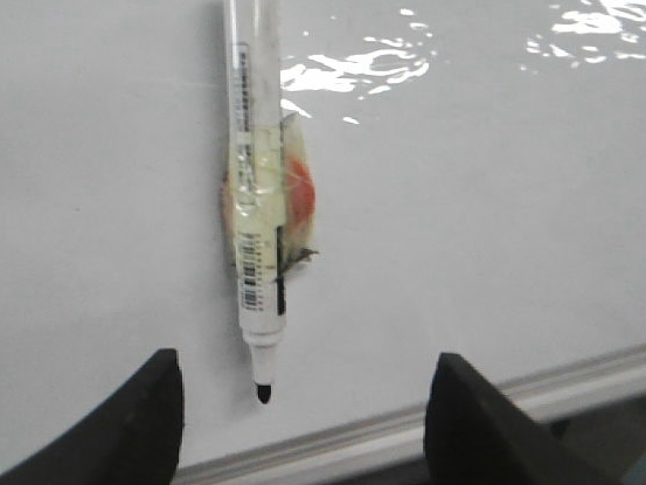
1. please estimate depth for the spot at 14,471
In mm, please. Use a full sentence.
Seen from the camera, the spot at 14,471 lies at a depth of 70 mm.
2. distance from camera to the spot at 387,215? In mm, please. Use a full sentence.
From the viewpoint of this photo, the spot at 387,215 is 204 mm away.
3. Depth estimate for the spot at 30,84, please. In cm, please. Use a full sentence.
The distance from the camera to the spot at 30,84 is 17.1 cm.
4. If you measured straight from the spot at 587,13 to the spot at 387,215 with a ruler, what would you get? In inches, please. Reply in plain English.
Straight-line distance, the spot at 587,13 to the spot at 387,215: 3.9 in.
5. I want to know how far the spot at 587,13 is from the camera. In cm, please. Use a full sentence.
The estimated depth of the spot at 587,13 from the camera is 20.2 cm.
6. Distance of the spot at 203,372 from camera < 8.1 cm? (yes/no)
no
